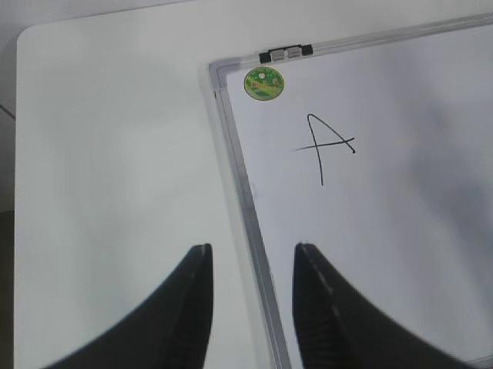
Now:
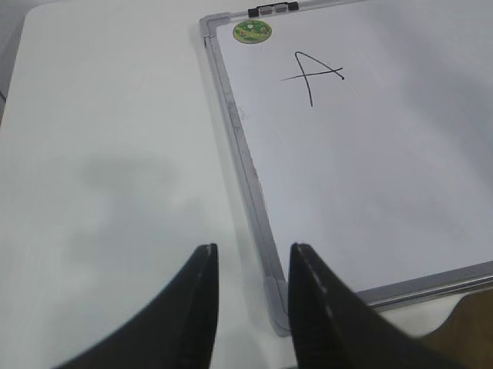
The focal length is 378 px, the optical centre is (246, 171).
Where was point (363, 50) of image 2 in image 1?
[376, 116]
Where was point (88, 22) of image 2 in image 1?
[88, 59]
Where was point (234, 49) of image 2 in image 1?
[245, 107]
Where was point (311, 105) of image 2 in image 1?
[321, 184]
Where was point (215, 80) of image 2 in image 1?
[227, 146]
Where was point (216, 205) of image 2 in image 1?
[232, 294]
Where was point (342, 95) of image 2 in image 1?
[352, 173]
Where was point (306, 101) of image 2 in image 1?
[317, 179]
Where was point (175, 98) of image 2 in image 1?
[187, 167]
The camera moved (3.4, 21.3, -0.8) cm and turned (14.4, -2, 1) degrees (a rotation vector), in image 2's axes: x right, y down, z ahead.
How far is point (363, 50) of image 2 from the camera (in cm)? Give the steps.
Match in image 1: (376, 116)
Lens distortion: small
Corrected for the turn = (376, 116) rotated by (-14.4, 2, -1) degrees = (390, 209)
Disparity in y = 209 - 50 = 159 px
Pixels from centre = 209 - 171 = 38 px
Depth = (focal length * move down - pixels from centre * move ahead) / disparity = (378 * 21.3 - 38 * (-0.8)) / 159 = (8051.4 - (-30.4)) / 159 = 8081.8 / 159 = 50.8 cm
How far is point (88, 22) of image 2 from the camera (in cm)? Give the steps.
Match in image 1: (88, 59)
Lens distortion: small
Corrected for the turn = (88, 59) rotated by (-14.4, 2, -1) degrees = (108, 160)
Disparity in y = 160 - 22 = 138 px
Pixels from centre = 160 - 171 = -11 px
Depth = (focal length * move down - pixels from centre * move ahead) / disparity = (378 * 21.3 - (-11) * (-0.8)) / 138 = (8051.4 - 8.8) / 138 = 8042.6 / 138 = 58.3 cm
